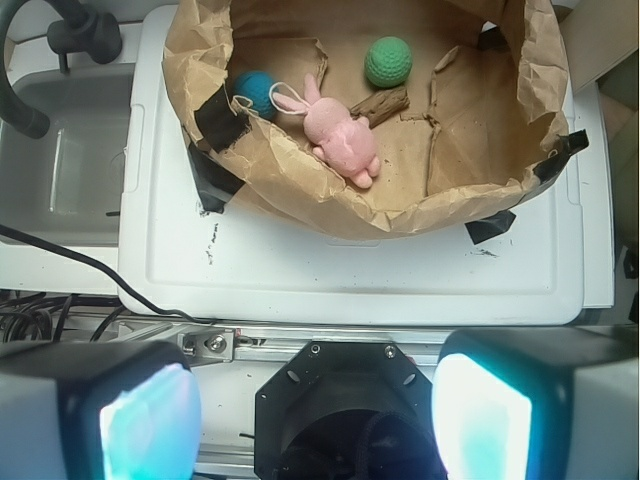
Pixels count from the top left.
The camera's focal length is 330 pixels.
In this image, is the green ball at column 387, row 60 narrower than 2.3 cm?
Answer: No.
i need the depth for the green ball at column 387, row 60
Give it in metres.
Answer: 0.261 m.
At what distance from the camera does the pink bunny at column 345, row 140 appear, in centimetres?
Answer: 25.4 cm.
